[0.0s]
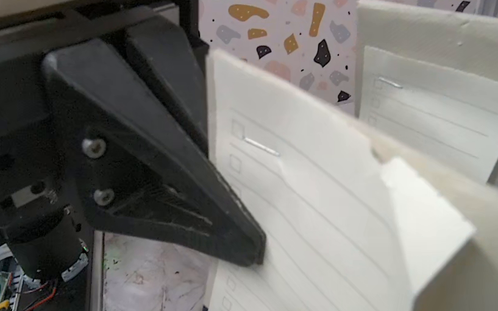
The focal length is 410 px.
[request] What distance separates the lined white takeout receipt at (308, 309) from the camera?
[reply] 11 centimetres.
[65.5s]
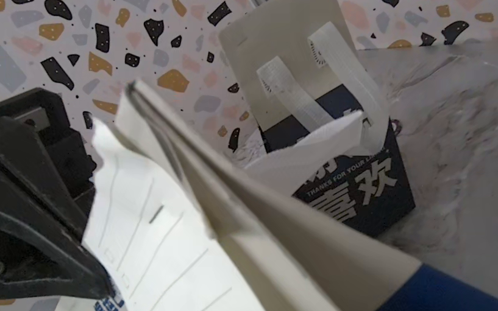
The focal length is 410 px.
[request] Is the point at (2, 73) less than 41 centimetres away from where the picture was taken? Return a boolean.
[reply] False
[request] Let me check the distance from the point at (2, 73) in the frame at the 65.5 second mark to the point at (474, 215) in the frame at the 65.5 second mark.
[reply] 73 centimetres.
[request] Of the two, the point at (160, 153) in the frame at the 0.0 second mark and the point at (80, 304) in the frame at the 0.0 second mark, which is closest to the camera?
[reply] The point at (160, 153) in the frame at the 0.0 second mark.
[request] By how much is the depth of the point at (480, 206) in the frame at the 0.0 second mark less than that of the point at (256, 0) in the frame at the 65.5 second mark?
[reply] 84 centimetres.
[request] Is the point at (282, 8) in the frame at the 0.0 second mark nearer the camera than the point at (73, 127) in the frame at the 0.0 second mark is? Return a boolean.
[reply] False
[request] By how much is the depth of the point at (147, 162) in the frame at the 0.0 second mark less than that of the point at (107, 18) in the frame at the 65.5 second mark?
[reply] 66 centimetres.
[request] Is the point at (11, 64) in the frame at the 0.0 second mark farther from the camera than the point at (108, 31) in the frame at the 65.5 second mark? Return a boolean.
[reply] False
